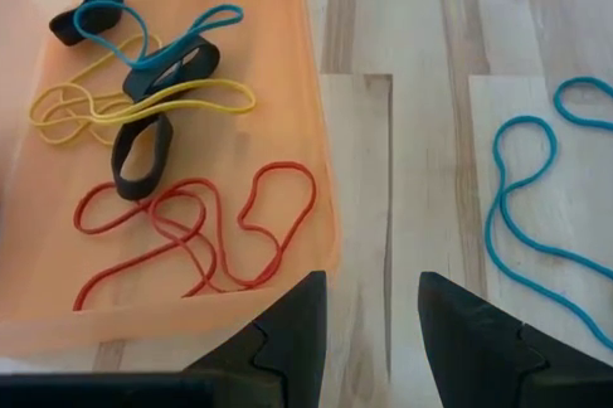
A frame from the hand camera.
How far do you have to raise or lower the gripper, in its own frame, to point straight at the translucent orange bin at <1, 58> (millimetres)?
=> 63 mm up
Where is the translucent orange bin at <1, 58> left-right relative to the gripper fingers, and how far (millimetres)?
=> 228 mm left
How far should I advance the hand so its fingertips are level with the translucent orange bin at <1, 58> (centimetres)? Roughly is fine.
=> 18 cm
